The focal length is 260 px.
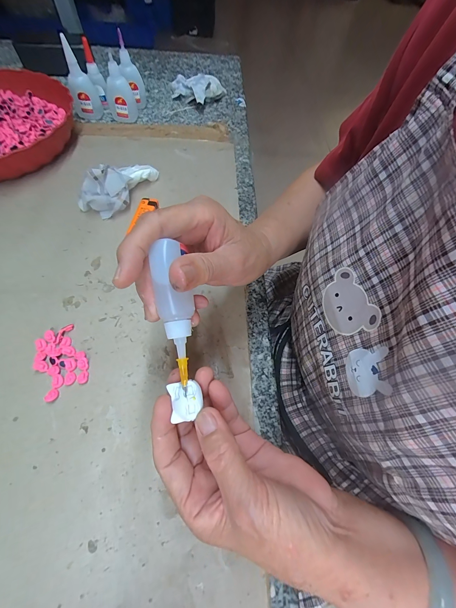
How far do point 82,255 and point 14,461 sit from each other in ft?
0.70

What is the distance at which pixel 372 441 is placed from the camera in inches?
6.64

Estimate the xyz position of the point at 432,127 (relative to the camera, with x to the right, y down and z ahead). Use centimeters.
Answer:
(12.4, -10.8, 16.1)

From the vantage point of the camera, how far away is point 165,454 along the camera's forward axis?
0.17 metres

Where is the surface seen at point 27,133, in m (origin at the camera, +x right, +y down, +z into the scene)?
(-0.294, -0.249, 0.388)

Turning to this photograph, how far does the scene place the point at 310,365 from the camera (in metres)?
0.24

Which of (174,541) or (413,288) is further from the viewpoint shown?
(174,541)

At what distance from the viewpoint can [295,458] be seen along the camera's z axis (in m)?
0.18

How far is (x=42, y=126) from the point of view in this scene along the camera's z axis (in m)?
0.40

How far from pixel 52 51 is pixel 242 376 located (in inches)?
27.47

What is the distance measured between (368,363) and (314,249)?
0.11 metres

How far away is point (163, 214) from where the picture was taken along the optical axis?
0.16m

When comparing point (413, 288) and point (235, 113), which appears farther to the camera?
point (235, 113)

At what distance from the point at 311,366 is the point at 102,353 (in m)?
0.20

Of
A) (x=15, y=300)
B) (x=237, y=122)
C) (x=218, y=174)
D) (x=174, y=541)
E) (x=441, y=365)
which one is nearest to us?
(x=441, y=365)

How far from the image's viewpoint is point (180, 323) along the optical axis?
167 millimetres

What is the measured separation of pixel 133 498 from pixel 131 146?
0.48m

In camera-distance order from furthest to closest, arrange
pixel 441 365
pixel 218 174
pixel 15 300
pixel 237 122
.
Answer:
pixel 237 122
pixel 218 174
pixel 15 300
pixel 441 365

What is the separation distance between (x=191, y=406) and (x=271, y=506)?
0.07 metres

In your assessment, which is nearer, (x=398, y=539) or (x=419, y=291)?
(x=419, y=291)

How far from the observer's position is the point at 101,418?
0.762ft

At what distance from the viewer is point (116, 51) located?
1.989 feet

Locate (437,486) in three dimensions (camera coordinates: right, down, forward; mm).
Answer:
(112, 98, 142)
